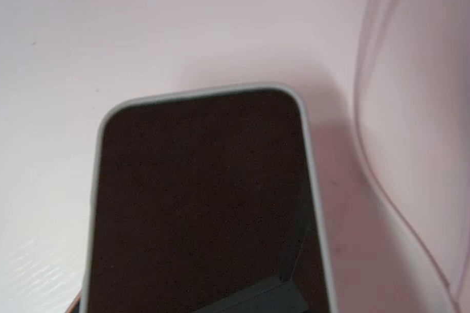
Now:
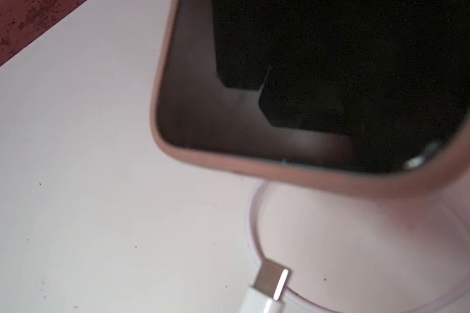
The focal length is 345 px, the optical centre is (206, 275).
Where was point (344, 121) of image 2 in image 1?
moved
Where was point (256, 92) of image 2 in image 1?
moved
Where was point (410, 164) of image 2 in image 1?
moved
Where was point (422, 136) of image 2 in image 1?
moved
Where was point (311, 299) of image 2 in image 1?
out of view
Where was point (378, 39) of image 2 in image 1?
moved
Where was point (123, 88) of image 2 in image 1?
out of view
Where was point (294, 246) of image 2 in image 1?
out of view
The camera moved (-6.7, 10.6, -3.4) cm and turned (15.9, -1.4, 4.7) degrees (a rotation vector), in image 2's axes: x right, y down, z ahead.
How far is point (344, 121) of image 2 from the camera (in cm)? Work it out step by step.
In image 1: it moved, so can't triangulate
Estimated depth ≈ 6.2 cm
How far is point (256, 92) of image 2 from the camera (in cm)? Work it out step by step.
In image 1: it moved, so can't triangulate
Estimated depth ≈ 7.5 cm
